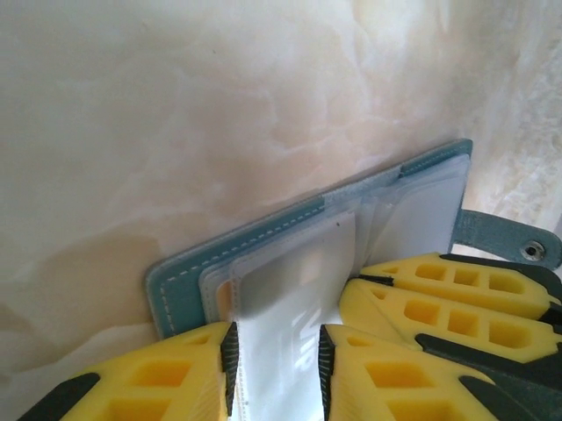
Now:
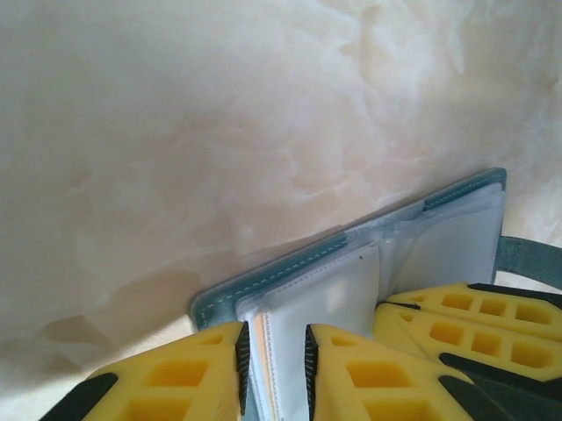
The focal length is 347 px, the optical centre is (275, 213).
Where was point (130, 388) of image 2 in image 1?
on the gripper
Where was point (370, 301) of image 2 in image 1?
[343, 273]
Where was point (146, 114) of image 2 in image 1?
[87, 11]
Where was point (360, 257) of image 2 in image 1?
[337, 224]
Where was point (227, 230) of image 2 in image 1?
[193, 185]
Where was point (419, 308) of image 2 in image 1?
[392, 281]
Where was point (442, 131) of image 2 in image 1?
[422, 92]
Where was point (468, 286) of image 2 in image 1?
[440, 256]
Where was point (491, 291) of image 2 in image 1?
[462, 261]
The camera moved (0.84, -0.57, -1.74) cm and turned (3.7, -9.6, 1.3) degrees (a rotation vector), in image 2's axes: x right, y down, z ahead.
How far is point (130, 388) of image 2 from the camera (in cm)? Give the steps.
Match in image 1: it moves with the camera, so can't triangulate
Depth ≈ 5.9 cm
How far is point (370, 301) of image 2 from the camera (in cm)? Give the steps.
Match in image 1: (343, 273)
Lens distortion: small
Without the rotation = (343, 273) rotated by (-3.7, 9.6, -1.3) degrees = (409, 298)
Shift in x = 409 - 370 = 39 px
Pixels from centre = 409 - 275 = 134 px
Depth = (focal length * move right - pixels from centre * move ahead) / shift = (347 * 0.84 - 134 * (-1.74)) / 39 = (291.48 - (-233.16)) / 39 = 524.64 / 39 = 13.5 cm
